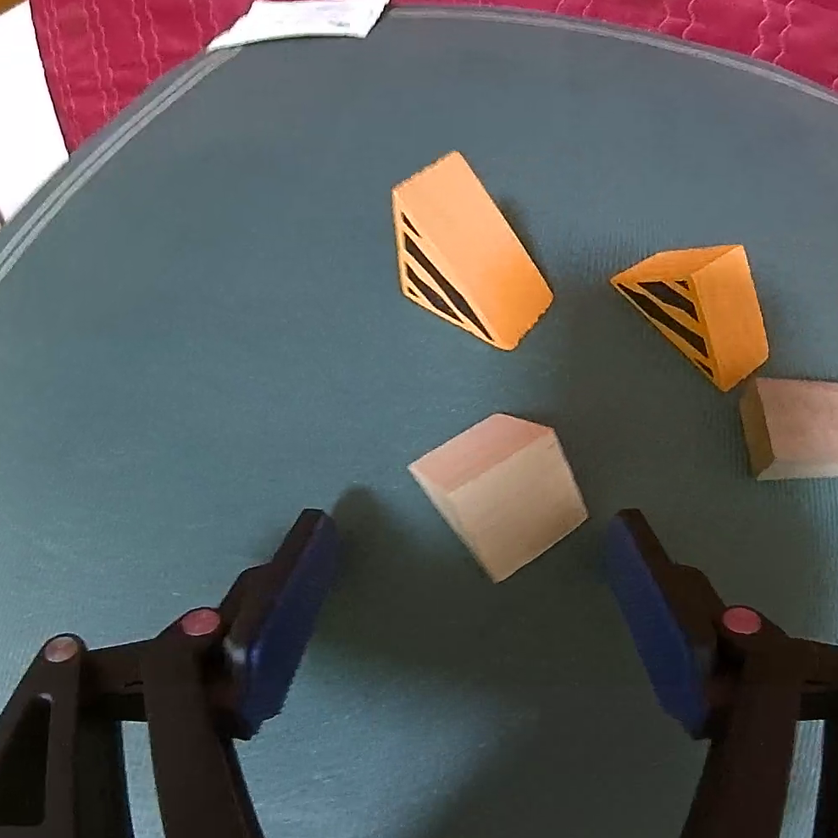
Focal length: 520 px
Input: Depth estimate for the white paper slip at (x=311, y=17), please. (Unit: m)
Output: 0.35 m.
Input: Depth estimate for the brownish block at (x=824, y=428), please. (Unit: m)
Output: 0.13 m.
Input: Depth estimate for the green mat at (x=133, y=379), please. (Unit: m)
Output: 0.15 m.
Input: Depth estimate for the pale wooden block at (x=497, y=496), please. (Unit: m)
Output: 0.11 m.
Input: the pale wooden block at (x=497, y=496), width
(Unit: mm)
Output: I'd estimate 31 mm.
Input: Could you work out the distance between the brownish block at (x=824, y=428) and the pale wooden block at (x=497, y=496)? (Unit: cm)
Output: About 10 cm apart.
